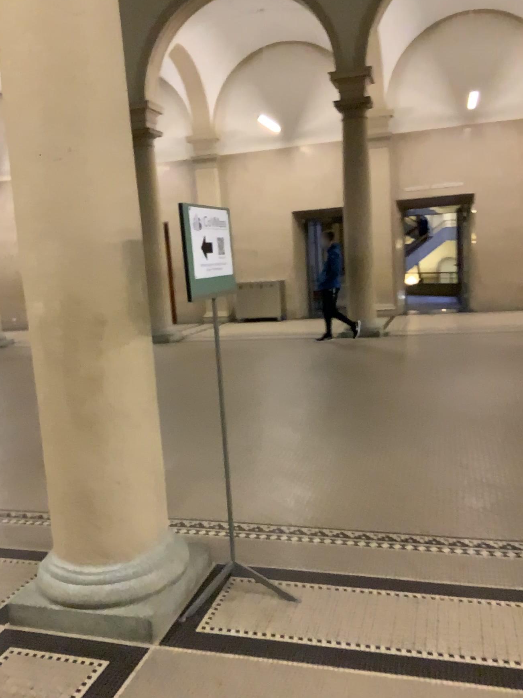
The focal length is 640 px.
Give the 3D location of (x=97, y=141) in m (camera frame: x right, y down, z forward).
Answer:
(-0.68, -0.85, 2.64)

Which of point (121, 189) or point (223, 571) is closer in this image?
point (121, 189)

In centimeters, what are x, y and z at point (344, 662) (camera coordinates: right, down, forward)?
(32, 120, 249)

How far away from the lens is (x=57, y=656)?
2646 millimetres

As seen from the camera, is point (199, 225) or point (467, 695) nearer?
point (467, 695)

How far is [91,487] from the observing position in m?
2.80

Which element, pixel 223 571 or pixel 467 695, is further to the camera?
pixel 223 571

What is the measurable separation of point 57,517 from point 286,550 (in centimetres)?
127

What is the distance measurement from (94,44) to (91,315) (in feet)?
3.58

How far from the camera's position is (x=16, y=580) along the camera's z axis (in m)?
3.33

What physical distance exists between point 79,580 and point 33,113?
1992mm

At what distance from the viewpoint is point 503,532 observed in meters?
3.52

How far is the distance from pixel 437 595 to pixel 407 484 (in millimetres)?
1410

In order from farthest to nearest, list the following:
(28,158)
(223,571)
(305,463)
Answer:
(305,463), (223,571), (28,158)

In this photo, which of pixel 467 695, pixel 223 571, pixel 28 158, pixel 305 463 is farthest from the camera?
pixel 305 463

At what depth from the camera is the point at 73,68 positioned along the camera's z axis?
2573 mm

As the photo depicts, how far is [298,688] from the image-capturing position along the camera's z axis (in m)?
2.35

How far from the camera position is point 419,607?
2853 mm

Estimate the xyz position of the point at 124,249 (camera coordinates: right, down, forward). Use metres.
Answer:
(-0.59, -0.43, 2.75)

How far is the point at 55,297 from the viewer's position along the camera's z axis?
2692 mm

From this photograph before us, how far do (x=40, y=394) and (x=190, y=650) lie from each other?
126cm

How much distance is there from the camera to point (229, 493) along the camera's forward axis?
4.44 m

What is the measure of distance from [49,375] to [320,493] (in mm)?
2158
